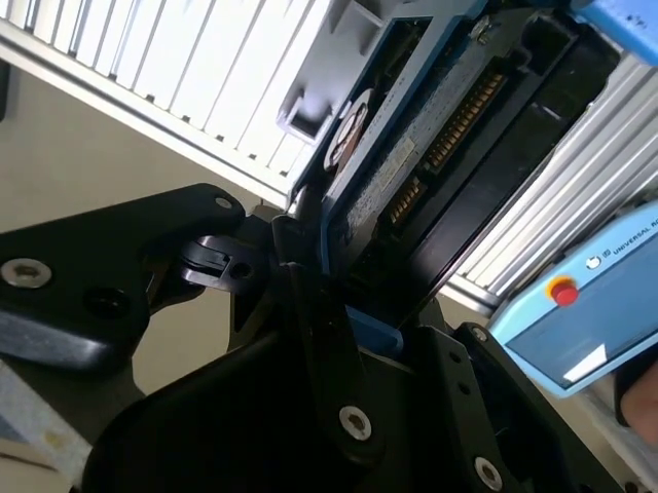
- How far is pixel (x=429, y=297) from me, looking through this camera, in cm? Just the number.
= 11.0
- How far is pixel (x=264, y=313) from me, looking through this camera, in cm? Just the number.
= 10.0
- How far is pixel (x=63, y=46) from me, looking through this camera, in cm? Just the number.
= 40.5
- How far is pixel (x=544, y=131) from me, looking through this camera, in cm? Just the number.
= 9.0
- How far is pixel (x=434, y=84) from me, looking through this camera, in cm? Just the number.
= 11.5
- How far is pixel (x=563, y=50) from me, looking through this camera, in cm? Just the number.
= 8.5
